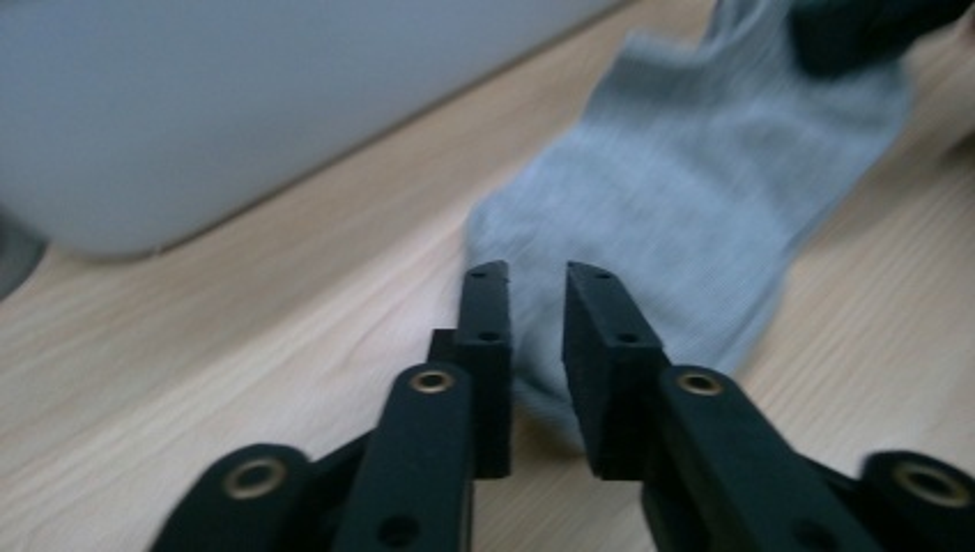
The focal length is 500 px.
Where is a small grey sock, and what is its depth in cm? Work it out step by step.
Pixel: (718, 148)
Edge pixels: (582, 118), (777, 297)
Size in pixels = sqrt((777 - 582)^2 + (297 - 118)^2) = 265 px
True size ≈ 9.0 cm
Distance from the camera = focal length * true size / size in pixels = 500 * 9.0 / 265 = 17.0 cm
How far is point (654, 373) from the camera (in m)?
0.074
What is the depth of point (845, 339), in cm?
14.0
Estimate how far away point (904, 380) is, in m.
0.134
